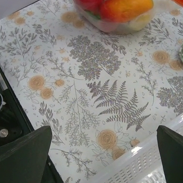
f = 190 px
The left/right gap between the gripper fingers and the bag at x=114, y=7 measures 2.0 cm right.
The approach-axis offset between the TCP and the bag at x=114, y=7 is 32.3 cm.
